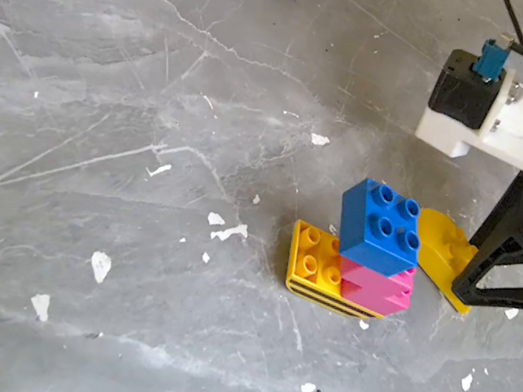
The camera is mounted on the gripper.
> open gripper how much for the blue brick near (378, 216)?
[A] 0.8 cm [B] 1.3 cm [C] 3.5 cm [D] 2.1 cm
C
